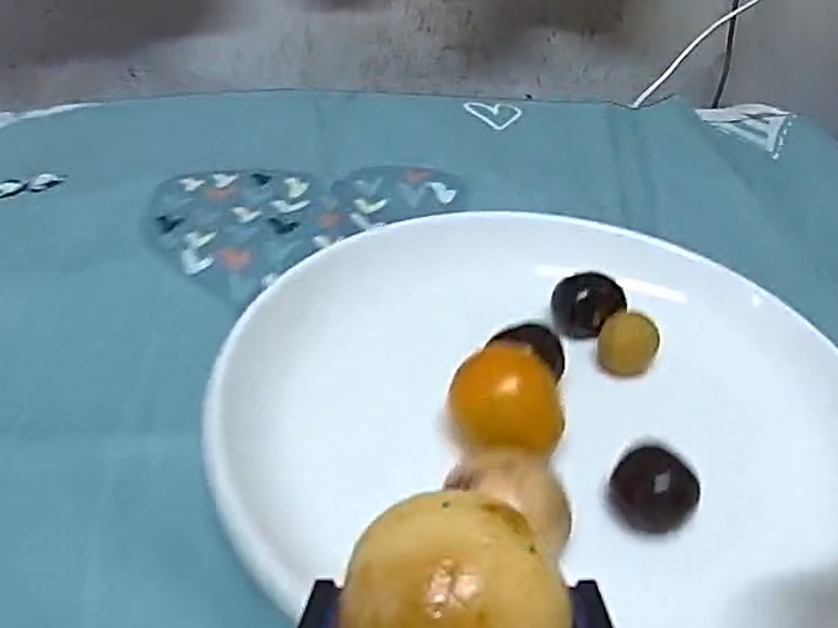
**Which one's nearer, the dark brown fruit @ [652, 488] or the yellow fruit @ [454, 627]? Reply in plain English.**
The yellow fruit, by the look of it.

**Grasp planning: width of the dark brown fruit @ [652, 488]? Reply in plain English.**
Maybe 1.2 inches.

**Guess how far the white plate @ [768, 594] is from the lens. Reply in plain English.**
About 9.3 inches.

